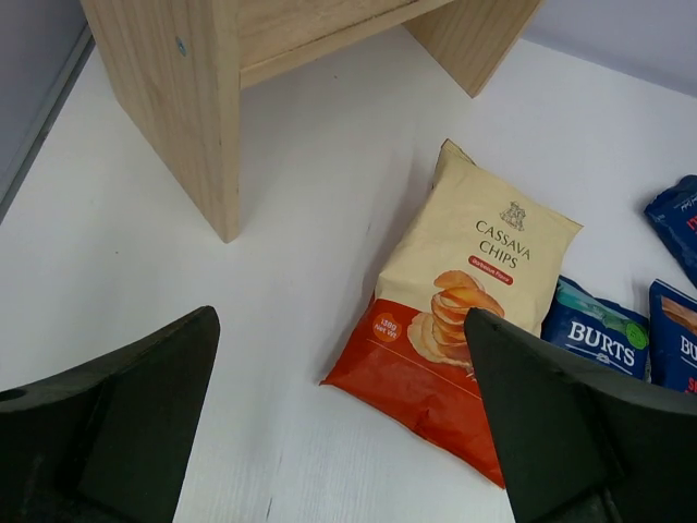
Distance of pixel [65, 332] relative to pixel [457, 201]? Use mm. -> 371 mm
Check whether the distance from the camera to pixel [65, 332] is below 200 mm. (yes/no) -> no
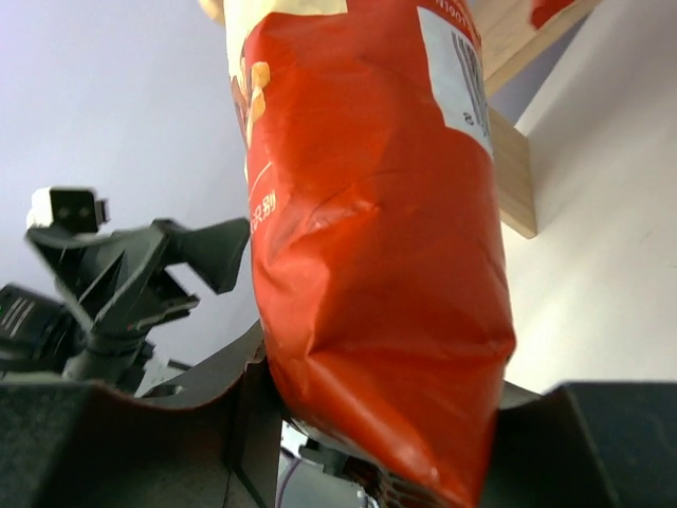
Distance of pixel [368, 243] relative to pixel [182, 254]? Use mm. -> 330 mm
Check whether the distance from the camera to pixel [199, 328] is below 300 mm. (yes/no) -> no
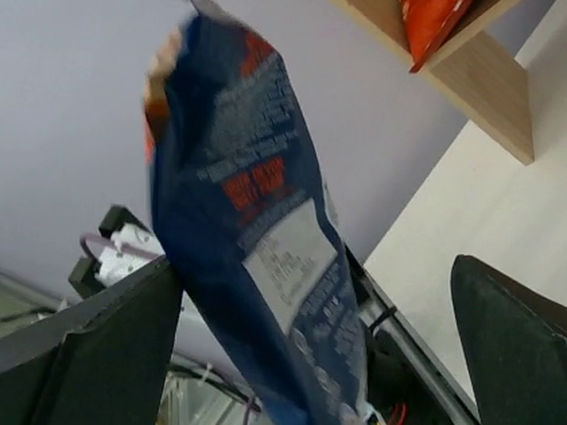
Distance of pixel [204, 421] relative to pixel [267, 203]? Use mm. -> 1060 mm
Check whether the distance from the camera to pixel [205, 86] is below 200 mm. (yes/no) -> yes
